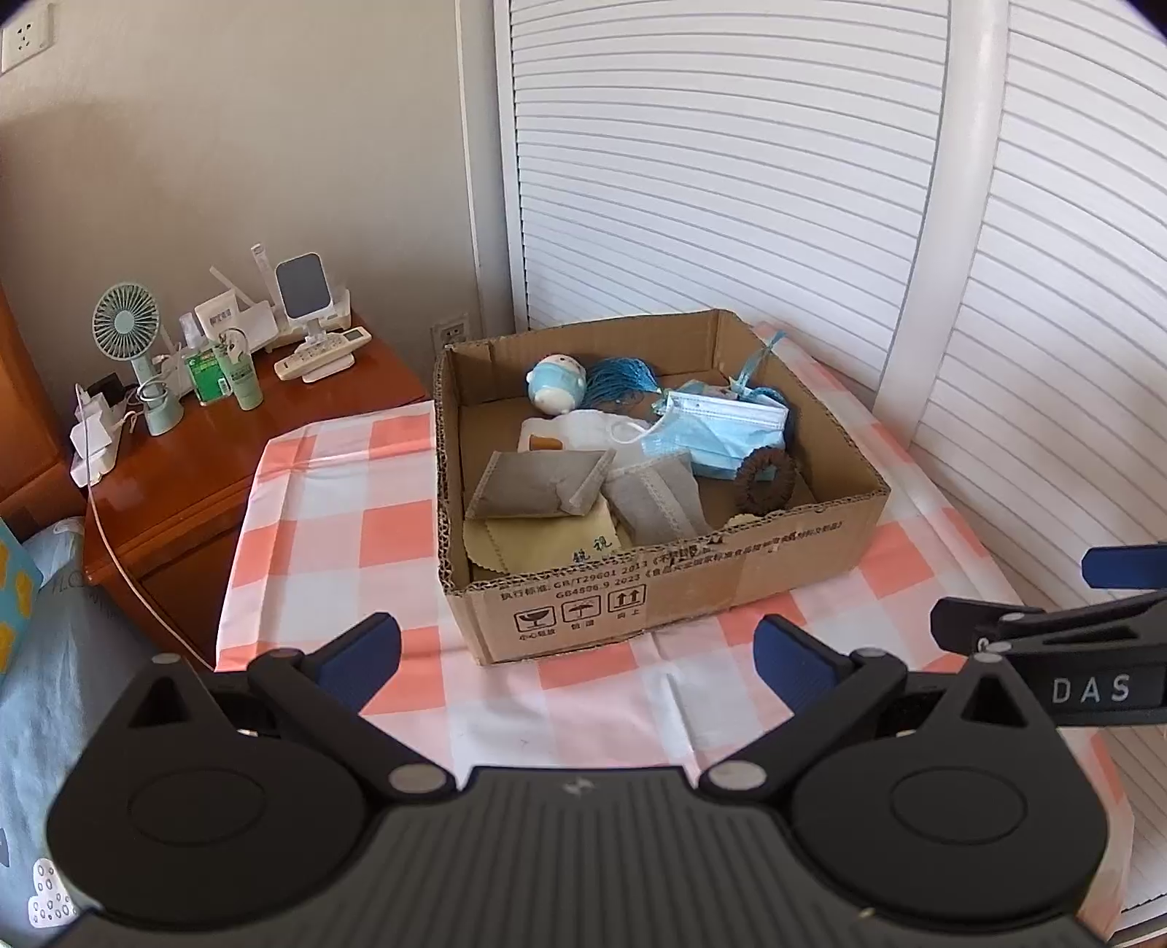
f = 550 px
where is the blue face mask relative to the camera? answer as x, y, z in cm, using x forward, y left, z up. (37.0, -9.8, 4.0)
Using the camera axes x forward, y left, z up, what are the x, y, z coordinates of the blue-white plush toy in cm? (41.3, 1.6, 8.3)
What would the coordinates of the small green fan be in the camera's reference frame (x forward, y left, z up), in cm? (49.3, 57.7, 21.7)
